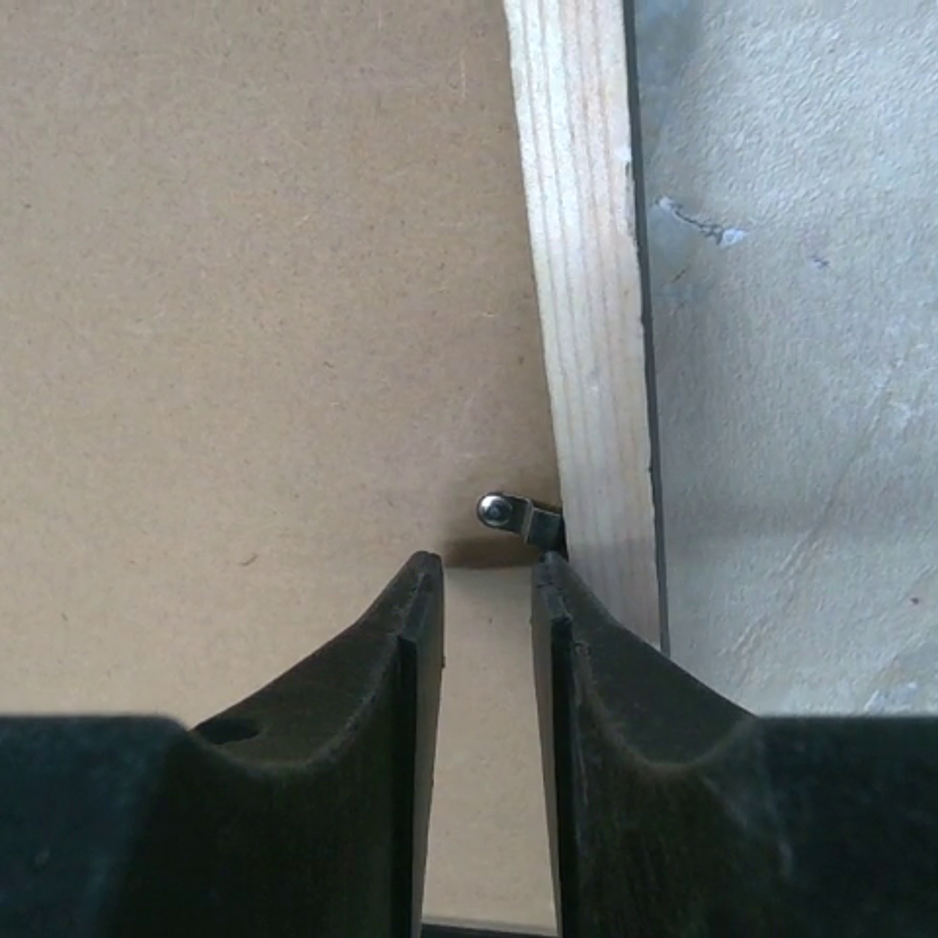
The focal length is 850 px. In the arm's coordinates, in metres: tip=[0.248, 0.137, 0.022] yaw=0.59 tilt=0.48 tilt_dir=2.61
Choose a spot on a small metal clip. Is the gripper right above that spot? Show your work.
Small metal clip: pixel (507, 512)
Going straight down, the gripper lands at: (501, 538)
Offset right in the image ~ 0.001 m
Offset up in the image ~ 0.005 m
Image right, in the arm's axes = (cos(yaw), sin(yaw)) = (cos(0.59), sin(0.59)) = (0.831, 0.556)
Image up, in the arm's axes = (-sin(yaw), cos(yaw)) = (-0.556, 0.831)
Move = offset right * image right + offset up * image up = 0.001 * (0.831, 0.556) + 0.005 * (-0.556, 0.831) = (-0.002, 0.005) m
Target = tip + move = (0.248, 0.137) + (-0.002, 0.005) = (0.246, 0.142) m
Distance to move = sqrt((-0.002)**2 + 0.005**2) = 0.005 m
Lined up (within 0.02 m)? 0.005 < 0.02, so yes
